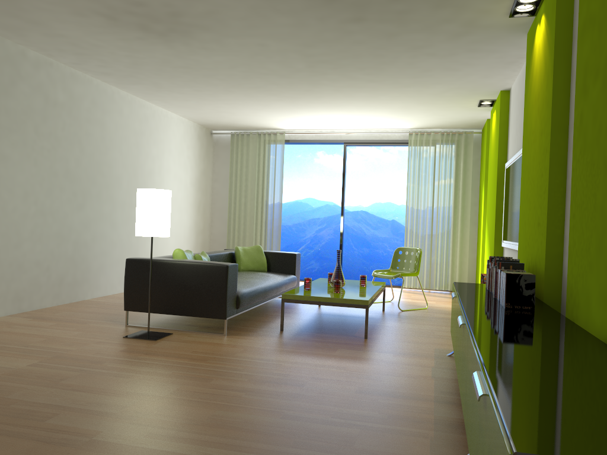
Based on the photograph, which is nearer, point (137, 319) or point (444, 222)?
point (137, 319)

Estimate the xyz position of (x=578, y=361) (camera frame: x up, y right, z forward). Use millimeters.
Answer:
(-446, 913, 1746)

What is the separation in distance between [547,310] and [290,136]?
6.86 metres

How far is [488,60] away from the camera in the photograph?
502 cm

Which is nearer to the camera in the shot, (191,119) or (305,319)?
(305,319)

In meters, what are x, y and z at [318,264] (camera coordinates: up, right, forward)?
(-1.08, 0.42, 15.25)

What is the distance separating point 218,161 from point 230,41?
16.2 feet

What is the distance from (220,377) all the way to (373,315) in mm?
2919

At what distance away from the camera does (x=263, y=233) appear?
363 inches

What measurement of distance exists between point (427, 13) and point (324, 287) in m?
2.82

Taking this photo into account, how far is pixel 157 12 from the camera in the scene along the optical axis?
4.18 meters

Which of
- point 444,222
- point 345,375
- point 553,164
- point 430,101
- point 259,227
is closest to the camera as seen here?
point 553,164

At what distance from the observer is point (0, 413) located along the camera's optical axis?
8.55 ft

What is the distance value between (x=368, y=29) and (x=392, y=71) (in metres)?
1.19

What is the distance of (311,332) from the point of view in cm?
487

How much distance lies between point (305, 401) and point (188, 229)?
6.18 m

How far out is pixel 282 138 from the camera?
9161mm

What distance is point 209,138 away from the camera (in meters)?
9.42

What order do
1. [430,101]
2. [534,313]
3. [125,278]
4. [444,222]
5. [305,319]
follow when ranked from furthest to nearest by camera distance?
1. [444,222]
2. [430,101]
3. [305,319]
4. [125,278]
5. [534,313]

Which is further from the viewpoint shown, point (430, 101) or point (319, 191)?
point (319, 191)

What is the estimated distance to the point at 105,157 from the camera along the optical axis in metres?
6.50

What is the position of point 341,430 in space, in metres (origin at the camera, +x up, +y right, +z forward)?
(-0.99, 0.19, 2.57)

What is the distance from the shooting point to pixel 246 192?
9.35 m
